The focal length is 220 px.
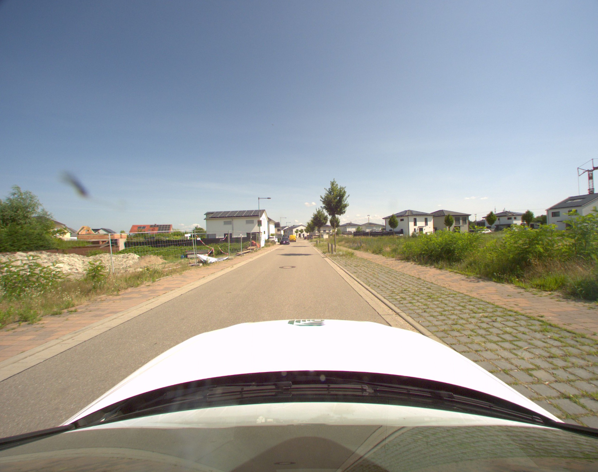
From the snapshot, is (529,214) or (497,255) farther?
(529,214)

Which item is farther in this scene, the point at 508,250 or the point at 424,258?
the point at 424,258

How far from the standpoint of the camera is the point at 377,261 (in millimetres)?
11688

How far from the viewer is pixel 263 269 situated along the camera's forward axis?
34.7ft

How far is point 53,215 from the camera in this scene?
3255 centimetres

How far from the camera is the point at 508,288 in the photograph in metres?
5.34

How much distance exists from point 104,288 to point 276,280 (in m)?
4.96

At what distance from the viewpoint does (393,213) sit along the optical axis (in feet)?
169

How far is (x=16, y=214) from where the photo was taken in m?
29.3

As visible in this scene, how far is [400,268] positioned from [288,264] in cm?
576

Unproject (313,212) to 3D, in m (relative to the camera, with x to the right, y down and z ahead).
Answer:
(1.54, -3.37, 34.40)

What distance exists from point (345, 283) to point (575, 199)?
86.7m

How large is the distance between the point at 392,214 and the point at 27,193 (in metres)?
62.5

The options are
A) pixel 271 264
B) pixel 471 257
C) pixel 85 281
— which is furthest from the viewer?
pixel 271 264

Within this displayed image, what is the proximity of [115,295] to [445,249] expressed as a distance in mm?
11653

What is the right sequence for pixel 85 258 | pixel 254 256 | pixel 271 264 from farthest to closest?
pixel 85 258
pixel 254 256
pixel 271 264

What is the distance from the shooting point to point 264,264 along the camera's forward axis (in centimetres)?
1249

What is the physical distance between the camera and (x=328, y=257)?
1601 centimetres

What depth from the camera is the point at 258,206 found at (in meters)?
28.1

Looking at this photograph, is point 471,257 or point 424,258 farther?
point 424,258

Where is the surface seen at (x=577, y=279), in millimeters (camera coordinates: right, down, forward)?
(5708, 929, 4660)

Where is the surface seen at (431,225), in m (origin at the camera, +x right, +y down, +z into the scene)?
(37.88, -2.54, 66.01)

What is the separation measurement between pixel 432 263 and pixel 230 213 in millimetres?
43310
